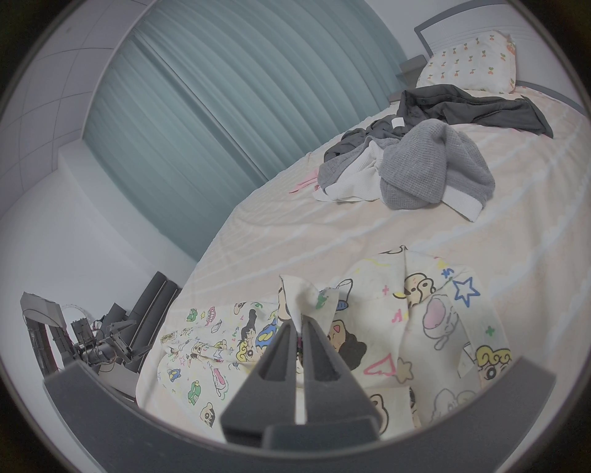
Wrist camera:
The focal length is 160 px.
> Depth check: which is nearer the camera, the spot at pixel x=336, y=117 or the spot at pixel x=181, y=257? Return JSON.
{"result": "spot at pixel x=336, y=117"}
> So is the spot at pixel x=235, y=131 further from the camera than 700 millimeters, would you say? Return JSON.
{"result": true}
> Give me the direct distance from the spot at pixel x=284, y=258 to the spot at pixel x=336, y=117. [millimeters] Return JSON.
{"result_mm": 1335}
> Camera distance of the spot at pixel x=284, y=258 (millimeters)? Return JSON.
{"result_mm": 322}
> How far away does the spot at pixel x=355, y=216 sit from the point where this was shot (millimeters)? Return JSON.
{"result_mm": 272}
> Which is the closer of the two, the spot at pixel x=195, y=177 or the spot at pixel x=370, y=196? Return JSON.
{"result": "spot at pixel x=370, y=196"}
